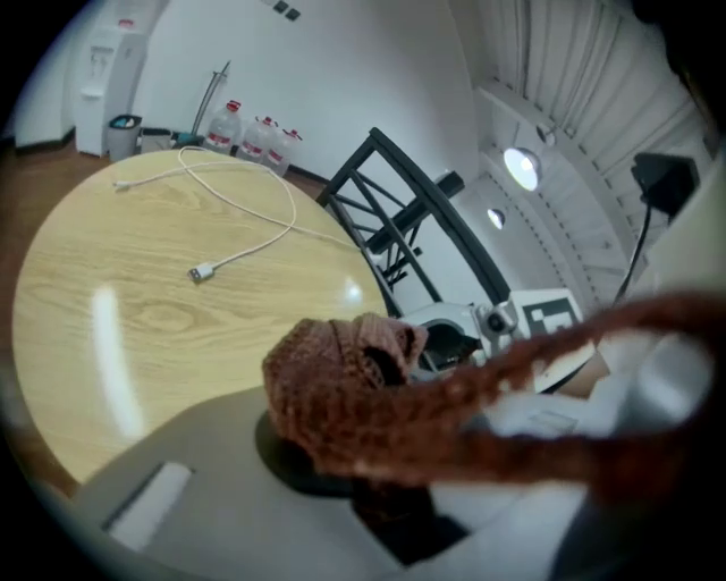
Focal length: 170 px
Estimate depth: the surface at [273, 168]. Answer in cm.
~131 cm
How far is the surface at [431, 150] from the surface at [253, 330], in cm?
~321 cm
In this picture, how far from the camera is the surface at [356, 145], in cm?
~169 cm
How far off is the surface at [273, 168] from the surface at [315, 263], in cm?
~166 cm
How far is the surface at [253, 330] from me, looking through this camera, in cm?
~16 cm
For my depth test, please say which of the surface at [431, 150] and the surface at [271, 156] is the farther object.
The surface at [431, 150]
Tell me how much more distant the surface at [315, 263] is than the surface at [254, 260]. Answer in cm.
~8 cm
